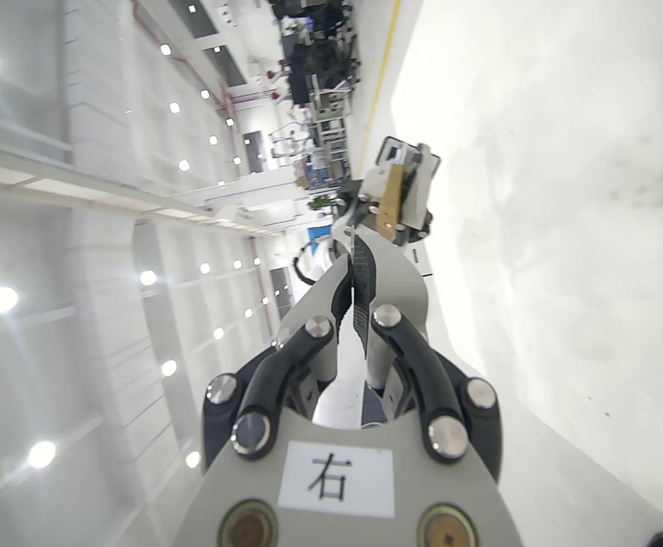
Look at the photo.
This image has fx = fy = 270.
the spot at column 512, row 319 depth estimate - 34.1 cm
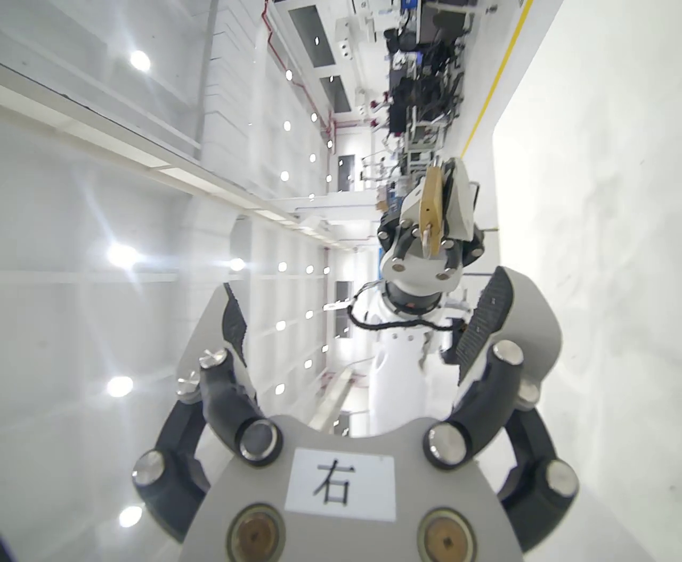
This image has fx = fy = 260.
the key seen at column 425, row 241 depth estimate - 16.7 cm
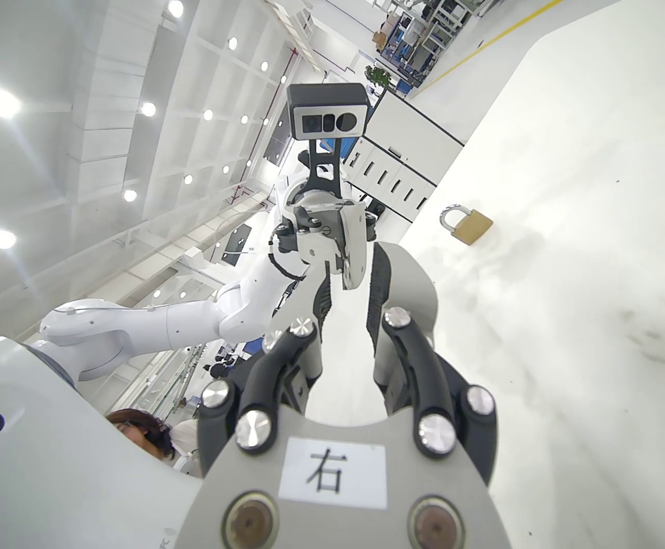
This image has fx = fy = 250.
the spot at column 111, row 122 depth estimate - 270.9 cm
